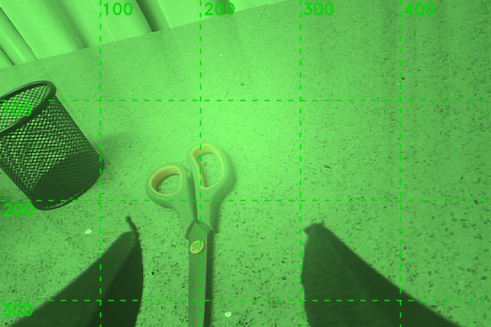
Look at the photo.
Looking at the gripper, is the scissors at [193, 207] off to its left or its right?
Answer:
left
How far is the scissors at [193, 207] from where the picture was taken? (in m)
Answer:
0.327
